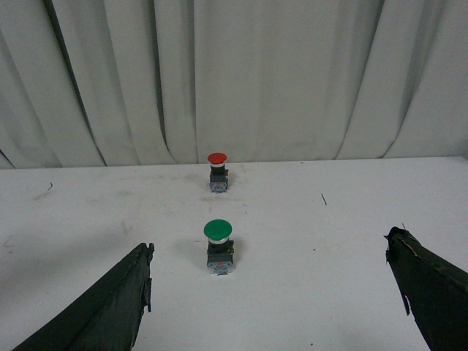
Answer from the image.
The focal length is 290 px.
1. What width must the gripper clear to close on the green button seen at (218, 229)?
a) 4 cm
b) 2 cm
a
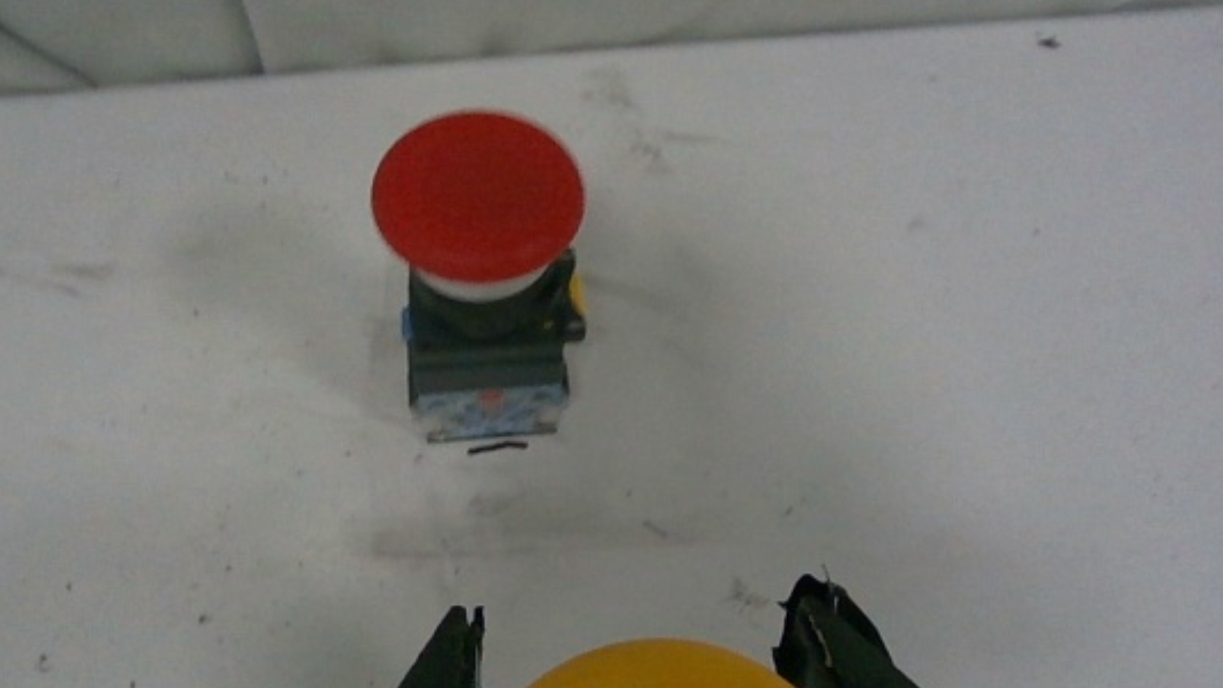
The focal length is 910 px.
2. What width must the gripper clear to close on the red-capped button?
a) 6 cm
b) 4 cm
b
